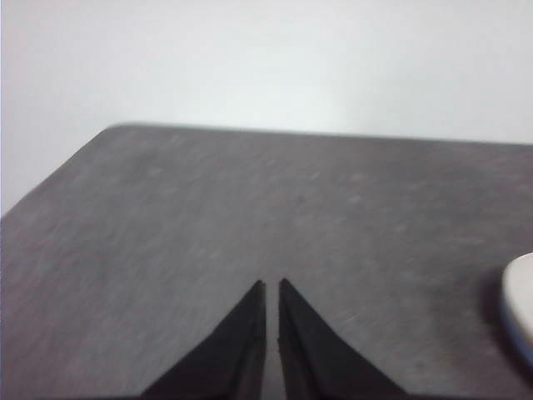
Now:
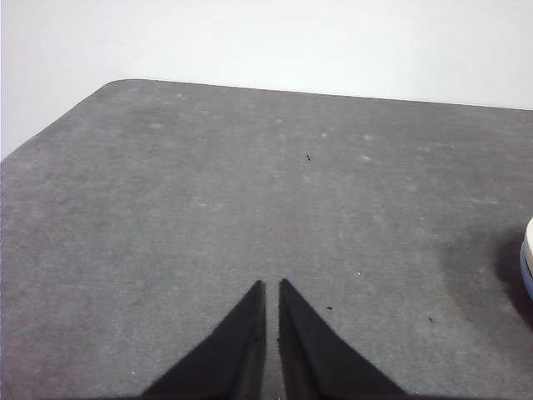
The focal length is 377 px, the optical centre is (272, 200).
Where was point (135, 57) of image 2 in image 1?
[133, 102]
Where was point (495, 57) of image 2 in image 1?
[476, 96]
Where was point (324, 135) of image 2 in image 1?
[315, 176]
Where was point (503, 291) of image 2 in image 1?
[488, 334]
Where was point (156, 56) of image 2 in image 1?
[153, 101]
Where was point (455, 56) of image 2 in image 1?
[437, 96]
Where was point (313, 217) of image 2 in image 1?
[306, 262]
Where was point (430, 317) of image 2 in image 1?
[419, 363]
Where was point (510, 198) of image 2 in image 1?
[494, 237]
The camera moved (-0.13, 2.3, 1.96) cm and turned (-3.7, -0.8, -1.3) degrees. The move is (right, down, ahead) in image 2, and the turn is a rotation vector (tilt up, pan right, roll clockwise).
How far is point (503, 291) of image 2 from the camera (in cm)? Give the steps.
Match in image 1: (488, 334)
Lens distortion: small
Corrected for the turn = (488, 334) rotated by (3.7, 0.8, 1.3) degrees = (488, 313)
Disparity in y = 313 - 291 = 22 px
Pixels from centre = 313 - 200 = 113 px
Depth = (focal length × move down - pixels from centre × move ahead) / disparity = (377 × 2.3 - 113 × 1.96) / 22 = (867.1 - 221.48) / 22 = 645.62 / 22 = 29.3 cm
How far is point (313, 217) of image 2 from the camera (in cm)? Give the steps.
Match in image 1: (306, 262)
Lens distortion: small
Corrected for the turn = (306, 262) rotated by (3.7, 0.8, 1.3) degrees = (310, 238)
Disparity in y = 238 - 217 = 21 px
Pixels from centre = 238 - 200 = 38 px
Depth = (focal length × move down - pixels from centre × move ahead) / disparity = (377 × 2.3 - 38 × 1.96) / 21 = (867.1 - 74.48) / 21 = 792.62 / 21 = 37.7 cm
